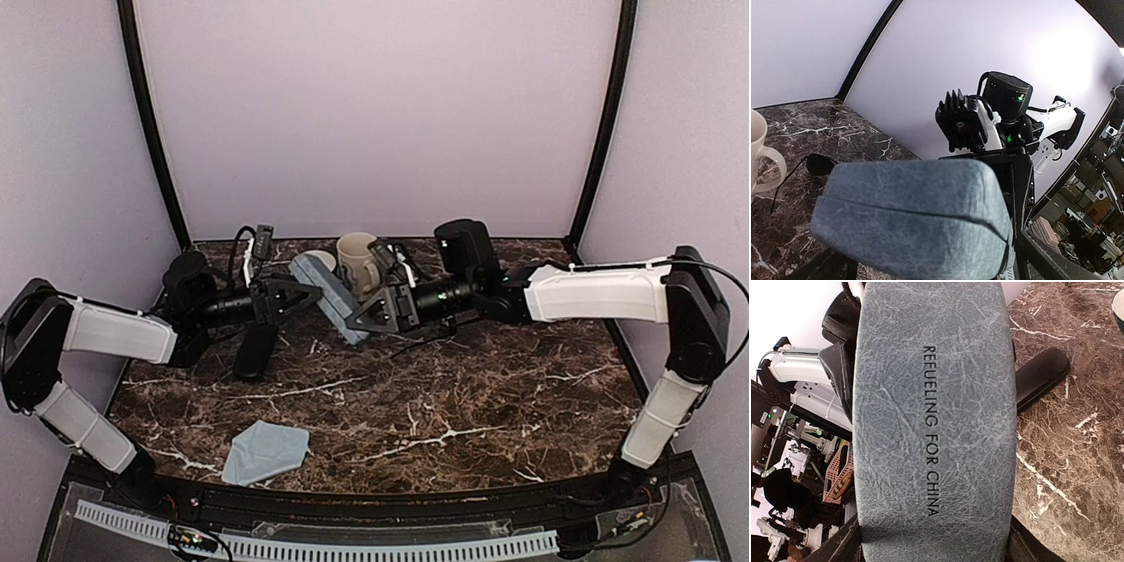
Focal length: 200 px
What is the distance that the fingertips are from the mug near column 763, row 152? Use a full sentence. Answer: The mug near column 763, row 152 is located 23.9 cm from the end effector's fingertips.
